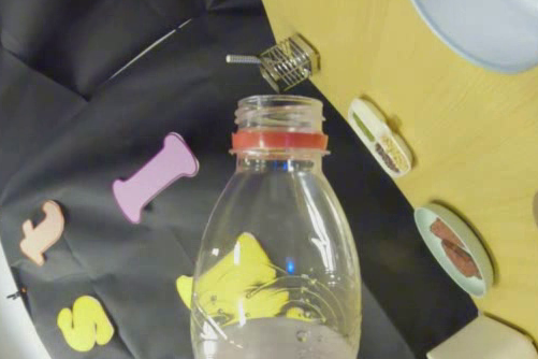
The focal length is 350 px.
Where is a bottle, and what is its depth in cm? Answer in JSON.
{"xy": [276, 276], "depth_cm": 9.9}
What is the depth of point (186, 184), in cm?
93.1
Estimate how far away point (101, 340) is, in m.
1.064
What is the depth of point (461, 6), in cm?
10.3
